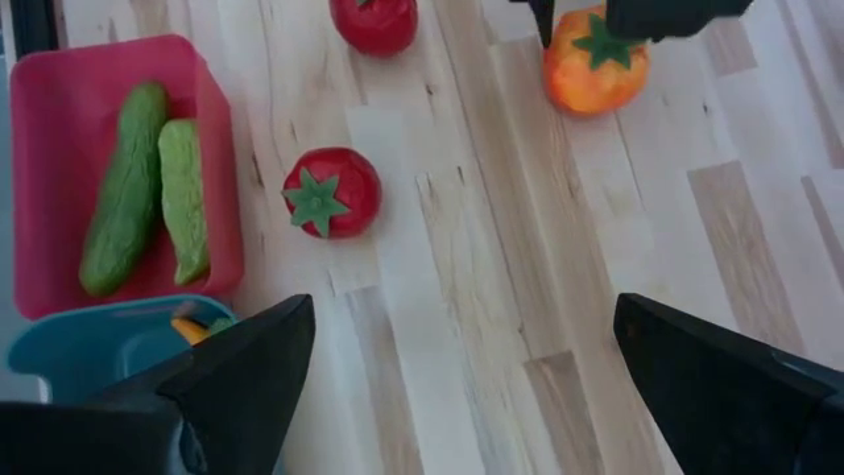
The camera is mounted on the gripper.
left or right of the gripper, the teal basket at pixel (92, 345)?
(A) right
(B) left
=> B
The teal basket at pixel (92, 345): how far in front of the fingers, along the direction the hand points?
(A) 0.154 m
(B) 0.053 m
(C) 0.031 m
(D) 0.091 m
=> A
